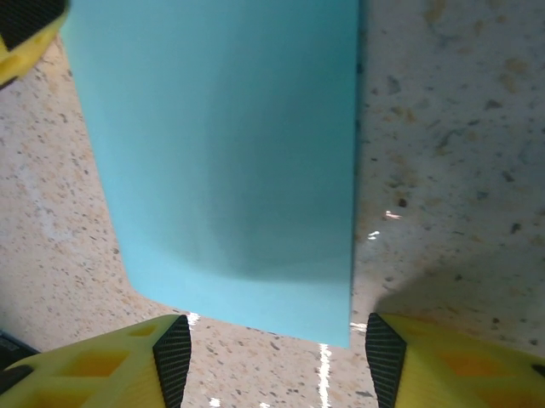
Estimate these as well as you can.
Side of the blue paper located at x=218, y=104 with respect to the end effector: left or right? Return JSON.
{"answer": "left"}
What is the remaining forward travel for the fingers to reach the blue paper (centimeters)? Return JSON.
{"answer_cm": 2.3}
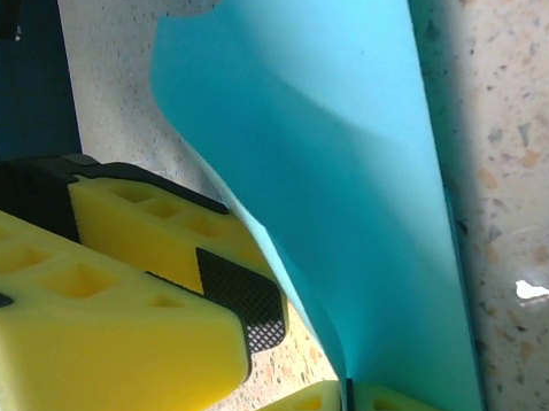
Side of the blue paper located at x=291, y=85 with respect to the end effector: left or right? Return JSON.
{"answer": "left"}
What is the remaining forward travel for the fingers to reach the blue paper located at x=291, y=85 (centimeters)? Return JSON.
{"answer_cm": 3.3}
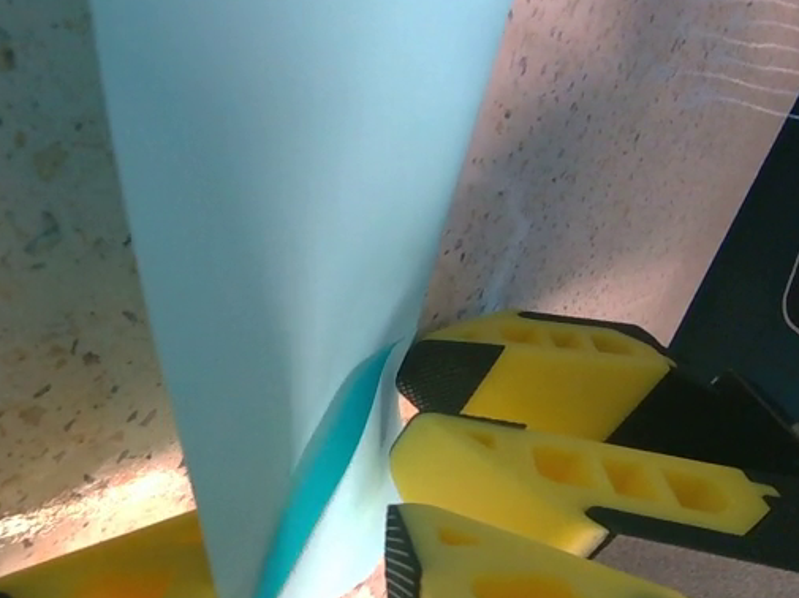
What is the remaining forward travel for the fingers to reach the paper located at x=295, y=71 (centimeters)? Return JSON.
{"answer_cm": 1.9}
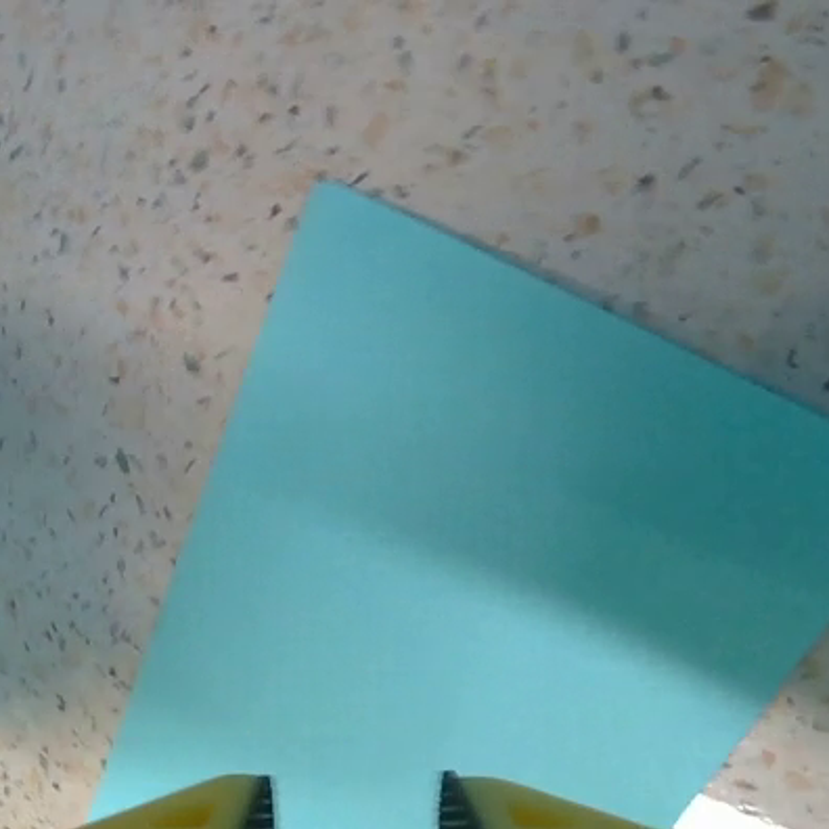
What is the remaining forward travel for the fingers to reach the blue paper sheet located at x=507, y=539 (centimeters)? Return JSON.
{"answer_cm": 4.2}
